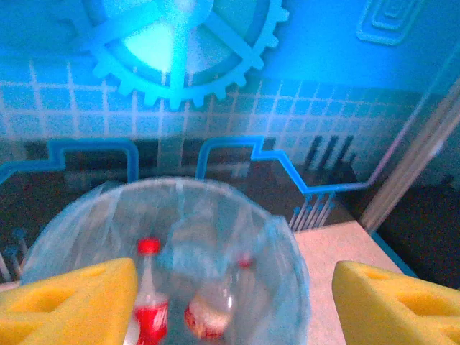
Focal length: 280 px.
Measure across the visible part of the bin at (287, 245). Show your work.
Physical size: about 27.1 cm
Opposite edges: (26, 261), (304, 261)
Size in the image = 304 - 26 = 278 px
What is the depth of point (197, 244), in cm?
36.2
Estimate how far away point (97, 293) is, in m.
0.069
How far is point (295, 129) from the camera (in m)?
0.520
